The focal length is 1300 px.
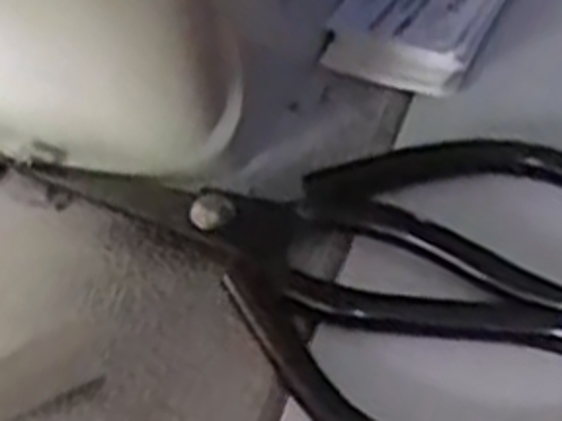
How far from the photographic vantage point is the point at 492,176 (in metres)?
0.36

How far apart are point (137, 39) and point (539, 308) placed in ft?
0.40

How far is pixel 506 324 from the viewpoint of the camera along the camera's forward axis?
32.2cm

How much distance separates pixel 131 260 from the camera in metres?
0.36

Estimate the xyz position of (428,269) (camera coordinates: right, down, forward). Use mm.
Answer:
(39, 16, 339)

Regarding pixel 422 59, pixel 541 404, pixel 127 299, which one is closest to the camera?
pixel 541 404

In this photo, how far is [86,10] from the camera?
32.6 centimetres

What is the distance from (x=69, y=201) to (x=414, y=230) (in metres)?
0.10

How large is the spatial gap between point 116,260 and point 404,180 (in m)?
0.08

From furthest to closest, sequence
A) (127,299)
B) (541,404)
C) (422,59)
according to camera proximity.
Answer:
(422,59) → (127,299) → (541,404)

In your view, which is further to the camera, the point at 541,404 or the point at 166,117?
the point at 166,117

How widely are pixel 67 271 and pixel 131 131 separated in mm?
41

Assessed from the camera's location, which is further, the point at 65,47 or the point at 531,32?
the point at 531,32

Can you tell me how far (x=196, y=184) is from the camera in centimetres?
36.7

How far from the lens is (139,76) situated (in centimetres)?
33.8

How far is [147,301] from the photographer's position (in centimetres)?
34.6

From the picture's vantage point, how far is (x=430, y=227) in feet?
1.12

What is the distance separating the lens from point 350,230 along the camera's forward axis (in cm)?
34.9

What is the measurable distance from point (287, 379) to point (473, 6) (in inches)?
5.49

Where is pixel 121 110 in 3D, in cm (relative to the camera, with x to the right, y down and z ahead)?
(-4.2, -2.7, 34.9)

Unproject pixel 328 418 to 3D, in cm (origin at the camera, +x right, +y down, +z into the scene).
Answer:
(1.1, 4.9, 30.9)

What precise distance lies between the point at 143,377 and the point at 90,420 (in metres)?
0.02
